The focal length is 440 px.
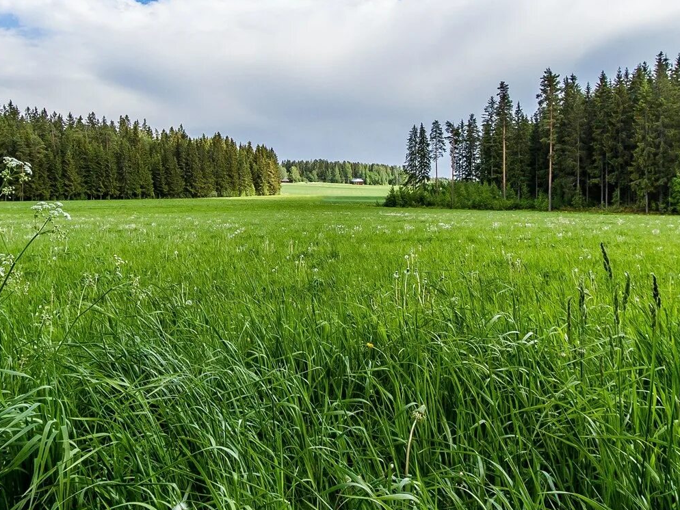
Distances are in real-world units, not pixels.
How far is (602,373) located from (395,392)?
118 cm

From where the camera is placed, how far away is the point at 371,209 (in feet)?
153

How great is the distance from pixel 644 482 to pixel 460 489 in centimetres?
75

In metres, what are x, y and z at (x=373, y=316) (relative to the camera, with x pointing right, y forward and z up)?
(0.28, 3.69, -0.48)

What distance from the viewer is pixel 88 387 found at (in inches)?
103

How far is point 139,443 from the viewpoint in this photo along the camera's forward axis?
2.28 metres

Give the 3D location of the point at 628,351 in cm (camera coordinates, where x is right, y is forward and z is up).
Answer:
(176, 271, -57)

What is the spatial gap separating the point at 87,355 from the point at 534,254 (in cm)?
780

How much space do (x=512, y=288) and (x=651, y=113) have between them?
72954 millimetres

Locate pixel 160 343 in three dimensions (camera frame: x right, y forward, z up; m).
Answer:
(-1.31, 3.39, -0.63)

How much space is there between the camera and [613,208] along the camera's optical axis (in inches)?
2628

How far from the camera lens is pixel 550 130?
67.8 meters

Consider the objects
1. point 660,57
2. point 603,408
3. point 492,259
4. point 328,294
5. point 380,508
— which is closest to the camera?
point 380,508

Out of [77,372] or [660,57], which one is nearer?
[77,372]

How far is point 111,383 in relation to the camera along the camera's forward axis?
2.41 m

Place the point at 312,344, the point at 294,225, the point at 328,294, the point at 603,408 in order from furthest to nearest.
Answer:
the point at 294,225, the point at 328,294, the point at 312,344, the point at 603,408

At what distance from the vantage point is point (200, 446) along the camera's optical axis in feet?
7.53

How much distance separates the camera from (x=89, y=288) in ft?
17.5

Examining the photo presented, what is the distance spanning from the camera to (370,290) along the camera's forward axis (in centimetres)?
514

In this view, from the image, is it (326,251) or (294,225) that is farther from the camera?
(294,225)

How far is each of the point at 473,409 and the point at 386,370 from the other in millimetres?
577

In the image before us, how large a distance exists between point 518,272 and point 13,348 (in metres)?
5.80

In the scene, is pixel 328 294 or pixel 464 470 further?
pixel 328 294
